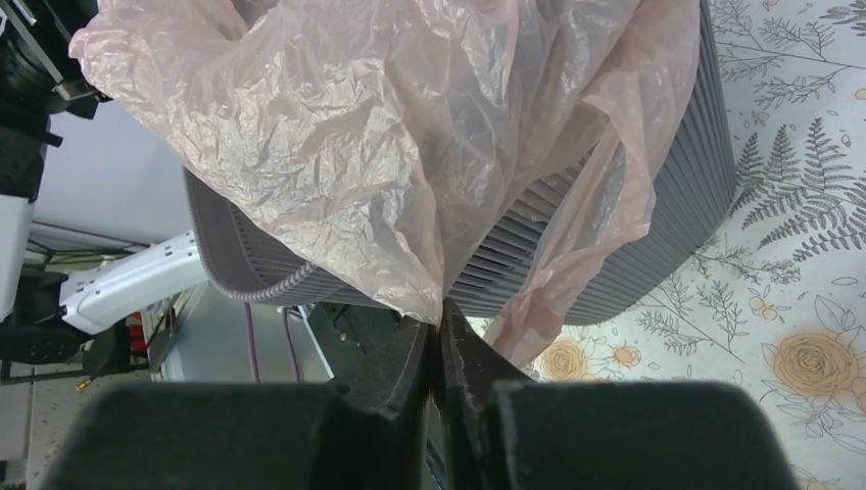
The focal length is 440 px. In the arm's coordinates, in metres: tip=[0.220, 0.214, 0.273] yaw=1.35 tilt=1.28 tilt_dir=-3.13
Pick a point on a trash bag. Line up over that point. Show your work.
Trash bag: pixel (371, 117)
Where the gripper would land: (434, 304)
Offset right in the image: about 0.010 m, ignoring height (the point only appears left of the landing spot because of the viewpoint)
Offset up in the image: about 0.047 m
Image right, in the arm's axes = (cos(yaw), sin(yaw)) = (cos(1.35), sin(1.35)) = (0.219, 0.976)
Image up, in the arm's axes = (-sin(yaw), cos(yaw)) = (-0.976, 0.219)
Move = offset right * image right + offset up * image up = 0.010 * (0.219, 0.976) + 0.047 * (-0.976, 0.219) = (-0.044, 0.020) m
Target = tip + move = (0.220, 0.214) + (-0.044, 0.020) = (0.176, 0.234) m
Length of the move = sqrt((-0.044)^2 + 0.020^2) = 0.048 m
Lined up before the move (within 0.02 m)? 0.048 >= 0.02, so no
